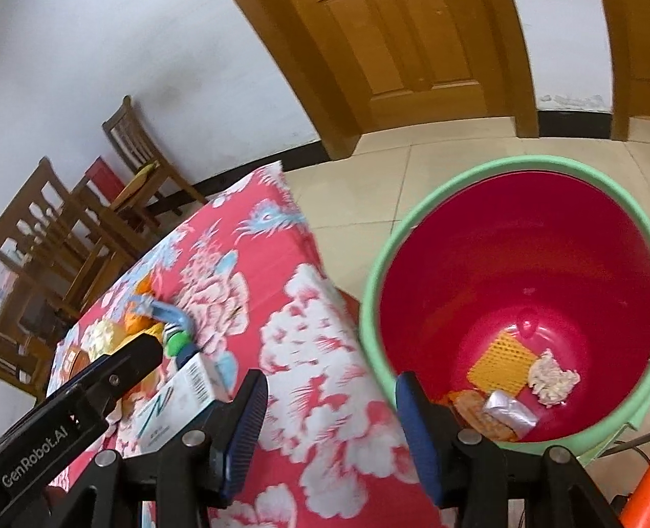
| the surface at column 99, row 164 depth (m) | 1.812 |
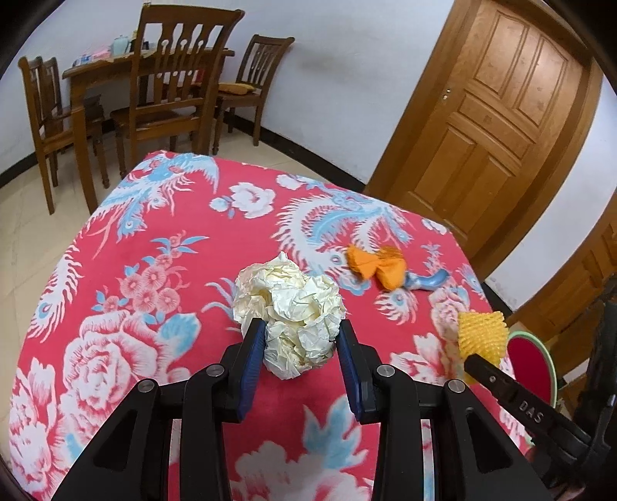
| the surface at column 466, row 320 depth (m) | 0.189 |
